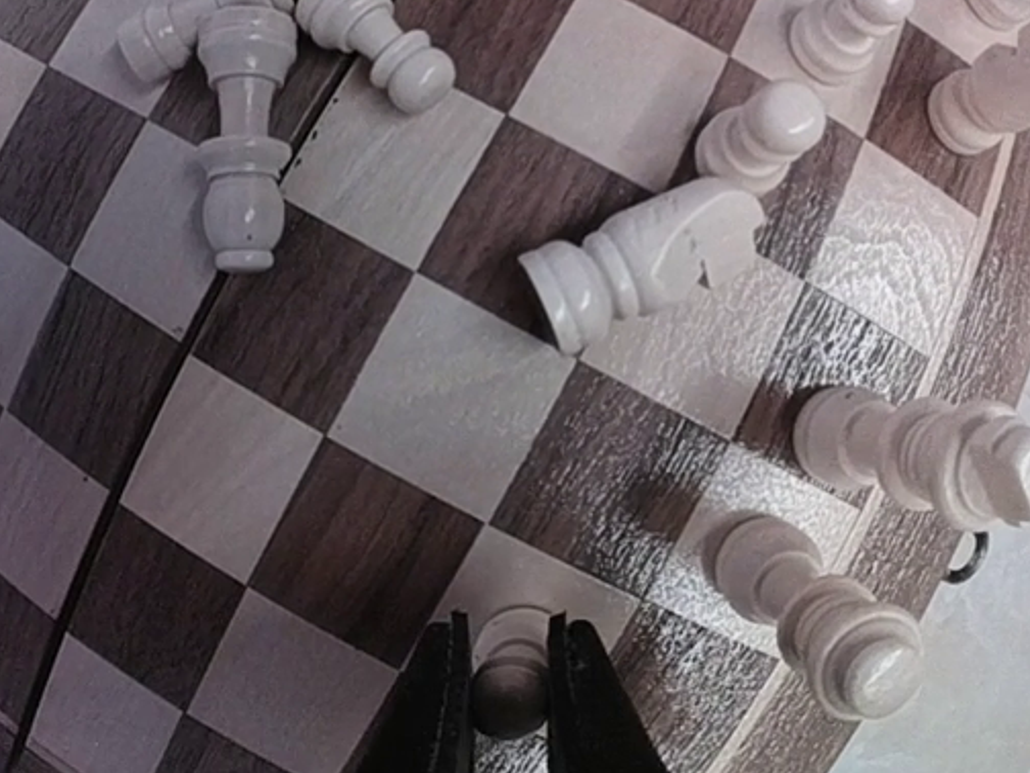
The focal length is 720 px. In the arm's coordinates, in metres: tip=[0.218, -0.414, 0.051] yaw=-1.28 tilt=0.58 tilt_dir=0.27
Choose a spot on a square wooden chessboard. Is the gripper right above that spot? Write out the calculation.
Square wooden chessboard: at (164, 506)
Spot straight below the gripper: (506, 650)
Offset right in the image ≈ -0.058 m
Offset up in the image ≈ 0.017 m
Image right, in the arm's axes = (cos(yaw), sin(yaw)) = (cos(-1.28), sin(-1.28)) = (0.287, -0.958)
Image up, in the arm's axes = (-sin(yaw), cos(yaw)) = (0.958, 0.287)
Move = offset right × image right + offset up × image up = -0.058 × (0.287, -0.958) + 0.017 × (0.958, 0.287) = (0.000, 0.060) m
Target = tip + move = (0.218, -0.414) + (0.000, 0.060) = (0.218, -0.354) m
Distance to move = √(0.000² + 0.060²) = 0.060 m
Lined up (within 0.02 m)? 0.060 ≥ 0.02, so no
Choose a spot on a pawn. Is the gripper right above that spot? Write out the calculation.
Pawn: at (836, 31)
Spot straight below the gripper: (506, 650)
Offset right in the image ≈ 0.060 m
Offset up in the image ≈ 0.096 m
Image right, in the arm's axes = (cos(yaw), sin(yaw)) = (cos(-1.28), sin(-1.28)) = (0.287, -0.958)
Image up, in the arm's axes = (-sin(yaw), cos(yaw)) = (0.958, 0.287)
Move = offset right × image right + offset up × image up = 0.060 × (0.287, -0.958) + 0.096 × (0.958, 0.287) = (0.109, -0.030) m
Target = tip + move = (0.218, -0.414) + (0.109, -0.030) = (0.327, -0.444) m
Distance to move = √(0.109² + (-0.030)²) = 0.113 m
Lined up (within 0.02 m)? 0.113 ≥ 0.02, so no
